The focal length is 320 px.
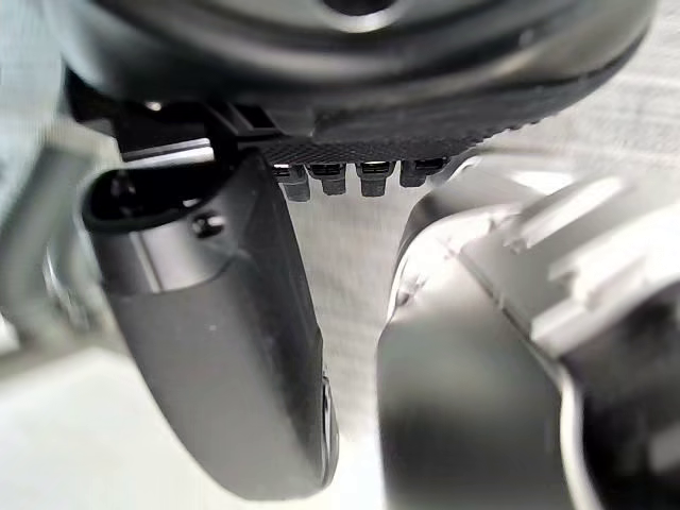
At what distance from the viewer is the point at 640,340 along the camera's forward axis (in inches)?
4.93

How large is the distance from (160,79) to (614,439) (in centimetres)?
16.5

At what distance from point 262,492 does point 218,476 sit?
1.2cm

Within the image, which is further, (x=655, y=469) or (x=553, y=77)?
(x=655, y=469)

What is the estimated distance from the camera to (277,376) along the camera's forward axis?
2.43 inches

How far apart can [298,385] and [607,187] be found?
154mm

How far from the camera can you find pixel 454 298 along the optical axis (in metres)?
0.133

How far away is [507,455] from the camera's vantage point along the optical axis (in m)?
0.124

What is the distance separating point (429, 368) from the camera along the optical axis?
0.386 feet

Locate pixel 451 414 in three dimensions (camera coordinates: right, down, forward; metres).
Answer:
(0.047, 0.069, 0.143)

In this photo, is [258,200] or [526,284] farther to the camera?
[526,284]

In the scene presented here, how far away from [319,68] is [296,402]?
6.2cm

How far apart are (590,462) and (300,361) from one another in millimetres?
115

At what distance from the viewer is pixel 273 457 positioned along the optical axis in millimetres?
69

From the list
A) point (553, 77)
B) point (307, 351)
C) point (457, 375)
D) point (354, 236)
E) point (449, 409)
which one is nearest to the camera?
point (553, 77)

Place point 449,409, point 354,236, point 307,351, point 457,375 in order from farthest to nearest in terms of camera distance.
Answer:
point 354,236 → point 449,409 → point 457,375 → point 307,351

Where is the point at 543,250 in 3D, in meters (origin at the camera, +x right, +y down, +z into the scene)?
(0.081, -0.004, 0.131)

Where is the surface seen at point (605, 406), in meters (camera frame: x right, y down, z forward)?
(0.094, 0.053, 0.115)

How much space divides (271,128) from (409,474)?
115mm

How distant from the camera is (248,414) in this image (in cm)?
6.2

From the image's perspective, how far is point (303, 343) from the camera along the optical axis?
0.070 meters

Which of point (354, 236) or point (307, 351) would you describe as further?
point (354, 236)

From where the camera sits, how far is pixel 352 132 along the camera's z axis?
0.063m
